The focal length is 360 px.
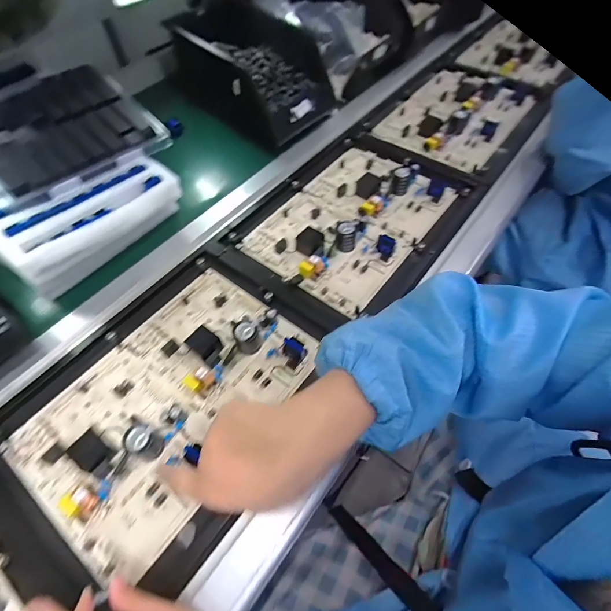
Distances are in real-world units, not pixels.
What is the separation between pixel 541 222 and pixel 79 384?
0.92 metres

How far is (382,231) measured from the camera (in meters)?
0.52

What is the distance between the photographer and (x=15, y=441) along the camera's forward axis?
36.7 centimetres

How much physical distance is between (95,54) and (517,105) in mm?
794

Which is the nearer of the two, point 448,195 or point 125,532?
point 125,532

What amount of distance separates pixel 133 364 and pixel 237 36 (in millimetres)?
597

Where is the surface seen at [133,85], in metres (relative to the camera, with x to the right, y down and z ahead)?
(-0.333, -0.427, 0.702)

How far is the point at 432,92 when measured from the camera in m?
0.71

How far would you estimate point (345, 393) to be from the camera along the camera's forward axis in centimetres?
26.1

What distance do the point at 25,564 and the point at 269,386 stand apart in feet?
0.84

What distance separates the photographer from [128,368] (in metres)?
0.41

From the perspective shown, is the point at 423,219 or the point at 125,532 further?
the point at 423,219

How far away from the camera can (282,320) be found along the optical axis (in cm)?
43.6

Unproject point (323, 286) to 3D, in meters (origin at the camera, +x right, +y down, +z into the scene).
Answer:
(0.022, -0.024, 0.460)

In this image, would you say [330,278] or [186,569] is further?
[330,278]

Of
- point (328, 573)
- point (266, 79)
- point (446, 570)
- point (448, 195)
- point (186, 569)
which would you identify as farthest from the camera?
point (266, 79)

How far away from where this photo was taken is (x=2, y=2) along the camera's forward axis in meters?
0.36

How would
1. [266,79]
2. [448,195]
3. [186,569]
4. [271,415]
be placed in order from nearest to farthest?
[271,415]
[186,569]
[448,195]
[266,79]

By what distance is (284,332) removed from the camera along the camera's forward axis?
1.404 ft

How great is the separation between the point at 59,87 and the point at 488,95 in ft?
2.36

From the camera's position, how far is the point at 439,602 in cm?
37.4

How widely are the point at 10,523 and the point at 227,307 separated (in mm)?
286

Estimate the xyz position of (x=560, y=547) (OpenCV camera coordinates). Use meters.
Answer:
(0.168, 0.160, 0.238)
